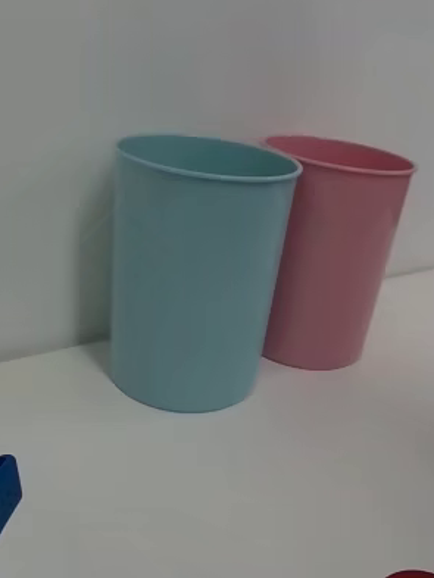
From where this photo was taken, how far away is point (174, 30)? Answer: about 21 in
Need depth of point (421, 421) from the camera. Answer: about 22 in
Find which of point (336, 94) and point (194, 561) lies farther from the camera. Answer: point (336, 94)
depth from camera for point (121, 259) Answer: about 20 in
Estimate the distance between the camera and point (334, 6). Answer: about 25 in
